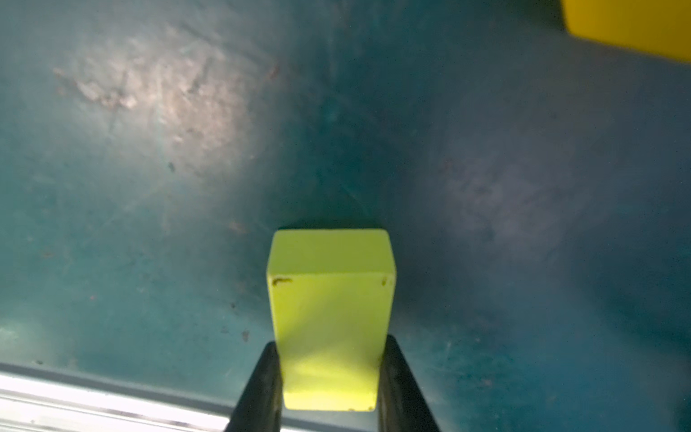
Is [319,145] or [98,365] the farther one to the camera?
[98,365]

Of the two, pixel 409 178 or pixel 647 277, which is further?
pixel 647 277

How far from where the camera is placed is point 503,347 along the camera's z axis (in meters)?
0.118

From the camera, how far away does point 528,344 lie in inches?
4.65

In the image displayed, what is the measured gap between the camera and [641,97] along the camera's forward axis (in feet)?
0.221

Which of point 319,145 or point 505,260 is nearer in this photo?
point 319,145

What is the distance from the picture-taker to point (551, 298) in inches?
4.10

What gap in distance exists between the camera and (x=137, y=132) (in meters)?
0.064

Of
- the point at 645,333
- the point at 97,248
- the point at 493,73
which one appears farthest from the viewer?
the point at 645,333

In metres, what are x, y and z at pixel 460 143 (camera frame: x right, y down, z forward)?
(0.026, -0.016, 0.071)

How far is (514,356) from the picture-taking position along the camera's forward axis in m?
0.122

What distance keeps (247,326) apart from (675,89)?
125 millimetres

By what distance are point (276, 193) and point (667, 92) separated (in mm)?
87

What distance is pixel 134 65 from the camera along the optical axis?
5.6cm

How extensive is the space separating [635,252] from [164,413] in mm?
184

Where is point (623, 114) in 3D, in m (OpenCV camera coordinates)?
(0.060, -0.021, 0.069)

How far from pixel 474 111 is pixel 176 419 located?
0.170 metres

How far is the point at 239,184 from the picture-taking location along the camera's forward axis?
0.073 m

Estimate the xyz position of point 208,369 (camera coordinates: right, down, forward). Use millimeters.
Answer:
(-54, 56, 121)

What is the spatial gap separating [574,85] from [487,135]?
18 millimetres

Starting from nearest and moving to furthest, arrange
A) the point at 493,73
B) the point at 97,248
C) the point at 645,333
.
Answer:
the point at 493,73, the point at 97,248, the point at 645,333

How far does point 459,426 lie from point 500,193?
12.2 cm

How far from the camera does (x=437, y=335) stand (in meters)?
0.113
